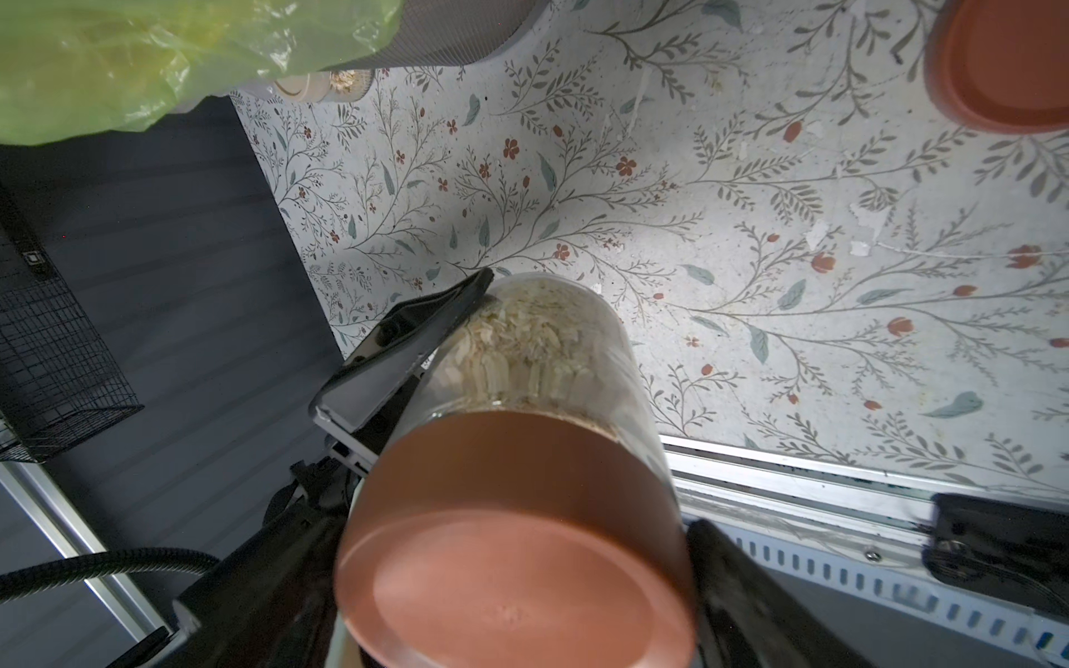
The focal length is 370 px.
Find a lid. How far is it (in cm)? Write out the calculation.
Pixel: (514, 548)
Endpoints: (342, 539), (683, 539)
Size in the image = 683 - 342 = 341 px
True size ≈ 7.0 cm
Depth = focal length · true size / size in the image = 370 · 7.0 / 341 = 7.6 cm
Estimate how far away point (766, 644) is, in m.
0.07
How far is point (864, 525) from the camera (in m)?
0.30
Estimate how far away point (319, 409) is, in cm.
15.0
